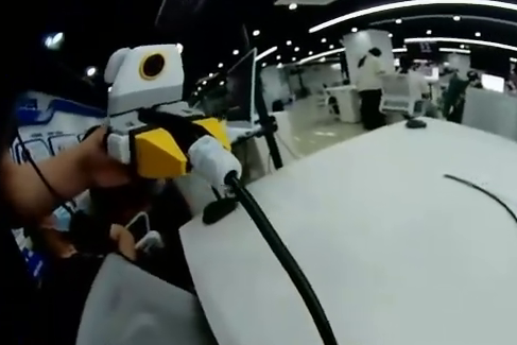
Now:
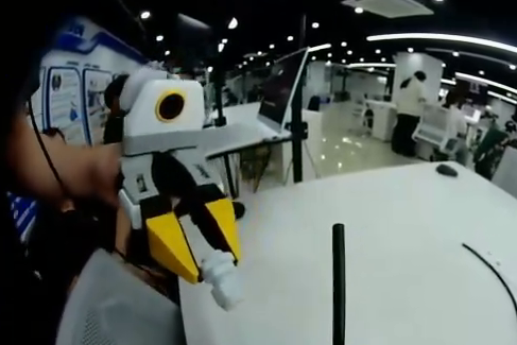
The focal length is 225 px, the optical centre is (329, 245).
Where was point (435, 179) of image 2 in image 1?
[407, 134]
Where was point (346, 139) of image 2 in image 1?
[318, 132]
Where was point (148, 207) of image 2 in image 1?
moved
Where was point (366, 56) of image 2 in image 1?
[314, 48]
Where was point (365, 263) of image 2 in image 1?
[358, 211]
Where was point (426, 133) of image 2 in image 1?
[391, 102]
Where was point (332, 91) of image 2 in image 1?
[292, 91]
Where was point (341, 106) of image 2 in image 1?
[304, 102]
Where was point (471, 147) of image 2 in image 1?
[439, 105]
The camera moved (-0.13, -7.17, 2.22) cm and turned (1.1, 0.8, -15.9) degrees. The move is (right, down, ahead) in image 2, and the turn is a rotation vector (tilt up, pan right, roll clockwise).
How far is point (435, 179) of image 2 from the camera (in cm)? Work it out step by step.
In image 1: (407, 134)
Lens distortion: too large to triangulate
Depth ~ 73.8 cm
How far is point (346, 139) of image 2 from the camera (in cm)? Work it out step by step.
In image 1: (318, 132)
Lens distortion: too large to triangulate
Depth ~ 383.2 cm
